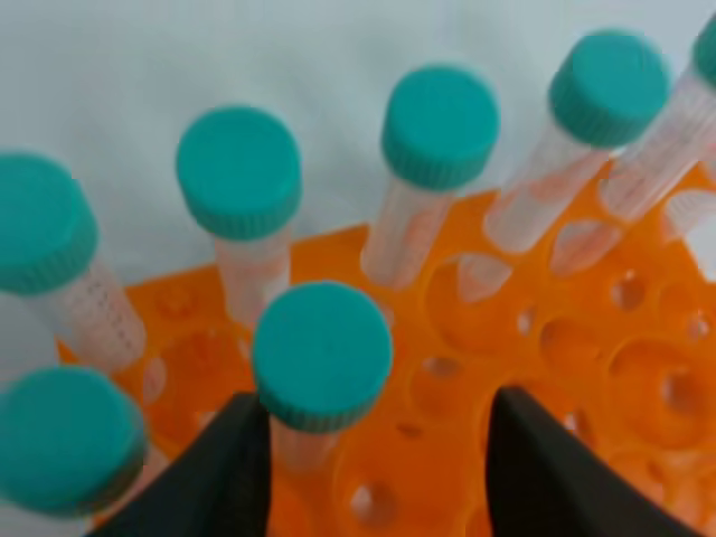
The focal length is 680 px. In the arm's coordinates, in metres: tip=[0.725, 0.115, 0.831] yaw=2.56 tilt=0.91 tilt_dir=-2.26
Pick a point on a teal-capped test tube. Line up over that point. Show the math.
Teal-capped test tube: pixel (320, 351)
Spot straight below the gripper: (334, 518)
Offset right in the picture ≈ -0.014 m
Offset up in the picture ≈ 0.001 m
Picture right, in the arm's axes = (cos(yaw), sin(yaw)) = (cos(2.56), sin(2.56)) = (-0.836, 0.549)
Picture up, in the arm's axes = (-sin(yaw), cos(yaw)) = (-0.549, -0.836)
Move = offset right × picture right + offset up × picture up = -0.014 × (-0.836, 0.549) + 0.001 × (-0.549, -0.836) = (0.011, -0.009) m
Target = tip + move = (0.725, 0.115) + (0.011, -0.009) = (0.736, 0.106) m
Distance to move = √(0.011² + (-0.009)²) = 0.014 m
Already lined up (within 0.02 m)? 0.014 < 0.02, so yes
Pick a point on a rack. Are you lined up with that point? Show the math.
Rack: pixel (559, 337)
Spot straight below the gripper: (334, 518)
Offset right in the picture ≈ 0.056 m
Offset up in the picture ≈ 0.039 m
Picture right, in the arm's axes = (cos(yaw), sin(yaw)) = (cos(2.56), sin(2.56)) = (-0.836, 0.549)
Picture up, in the arm's axes = (-sin(yaw), cos(yaw)) = (-0.549, -0.836)
Move = offset right × picture right + offset up × picture up = 0.056 × (-0.836, 0.549) + 0.039 × (-0.549, -0.836) = (-0.068, -0.002) m
Target = tip + move = (0.725, 0.115) + (-0.068, -0.002) = (0.657, 0.113) m
Distance to move = √((-0.068)² + (-0.002)²) = 0.068 m
Lined up (within 0.02 m)? 0.068 ≥ 0.02, so no
